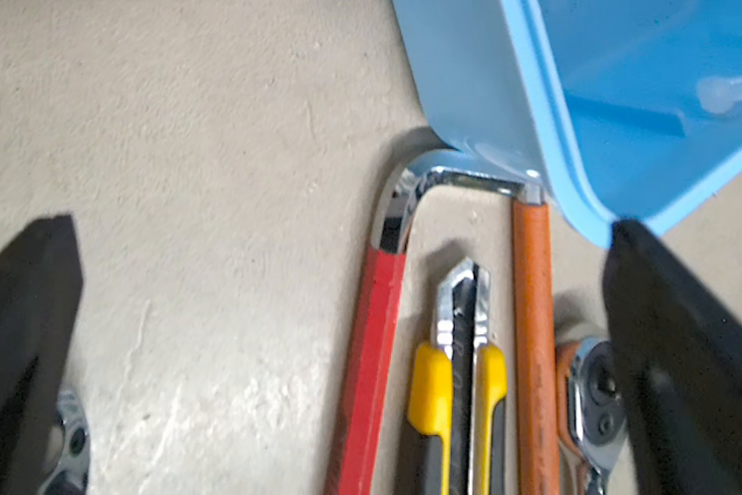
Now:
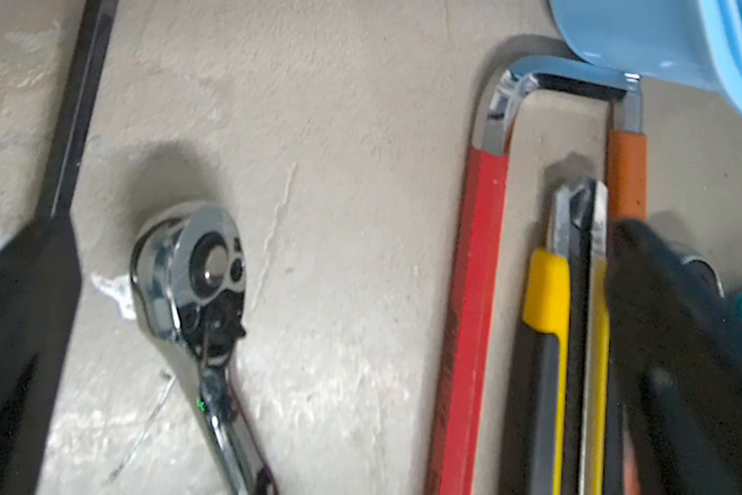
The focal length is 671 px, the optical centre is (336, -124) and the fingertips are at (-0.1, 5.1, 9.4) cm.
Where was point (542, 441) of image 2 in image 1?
out of view
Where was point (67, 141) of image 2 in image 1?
out of view
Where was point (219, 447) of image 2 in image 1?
out of view
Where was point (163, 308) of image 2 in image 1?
out of view
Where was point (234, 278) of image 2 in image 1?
[75, 451]
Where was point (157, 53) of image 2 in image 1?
out of view
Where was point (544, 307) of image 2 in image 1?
[428, 407]
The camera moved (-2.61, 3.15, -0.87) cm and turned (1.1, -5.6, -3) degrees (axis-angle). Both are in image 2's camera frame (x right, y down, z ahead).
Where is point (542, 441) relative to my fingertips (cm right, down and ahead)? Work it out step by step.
Same point in image 1: out of view, so can't triangulate
Depth by eye ≈ 18.7 cm
Right of the camera ≈ 5.8 cm
Down from the camera ≈ 14.8 cm
From the fingertips = (right, down, depth) − fingertips = (5.8, 14.8, 18.7) − (-0.1, 5.1, 9.4) = (5.9, 9.7, 9.3) cm
Between the fingers? no
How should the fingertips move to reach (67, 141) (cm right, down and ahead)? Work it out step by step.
Same point in image 1: out of view, so can't triangulate
Depth by eye ≈ 16.5 cm
Right of the camera ≈ -6.6 cm
Down from the camera ≈ 6.1 cm
From the fingertips = (right, down, depth) − fingertips = (-6.6, 6.1, 16.5) − (-0.1, 5.1, 9.4) = (-6.5, 1.0, 7.1) cm
Between the fingers? no
